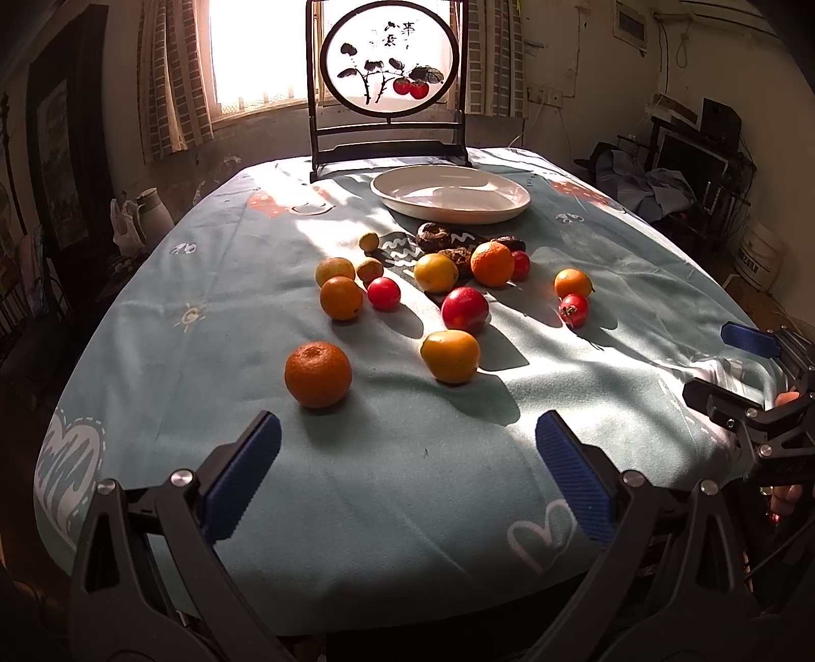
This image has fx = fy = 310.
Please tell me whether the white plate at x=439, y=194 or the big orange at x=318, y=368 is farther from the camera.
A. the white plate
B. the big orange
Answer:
A.
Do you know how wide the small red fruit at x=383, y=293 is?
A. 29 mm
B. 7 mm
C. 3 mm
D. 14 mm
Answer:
A.
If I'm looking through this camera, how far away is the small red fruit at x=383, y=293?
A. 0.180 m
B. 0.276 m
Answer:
B.
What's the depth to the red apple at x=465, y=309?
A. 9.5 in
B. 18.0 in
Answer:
A.
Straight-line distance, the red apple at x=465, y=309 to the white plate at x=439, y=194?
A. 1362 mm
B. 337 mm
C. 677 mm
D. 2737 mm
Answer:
B.
